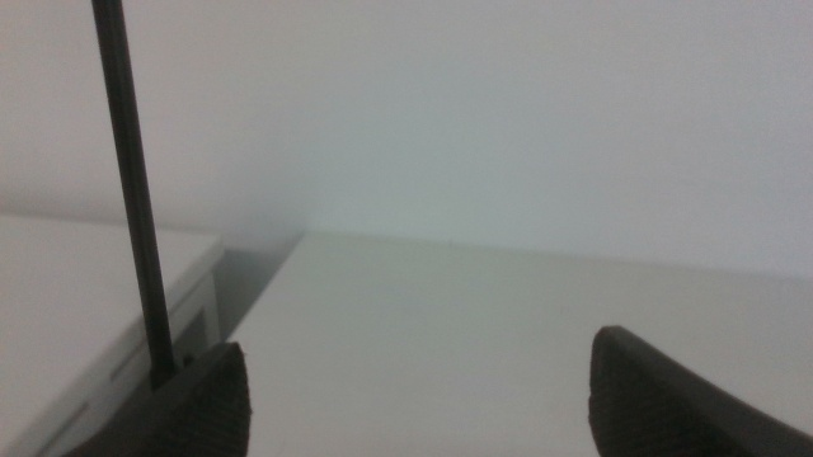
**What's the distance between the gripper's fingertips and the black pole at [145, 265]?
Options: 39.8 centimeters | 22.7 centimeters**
39.8 centimeters

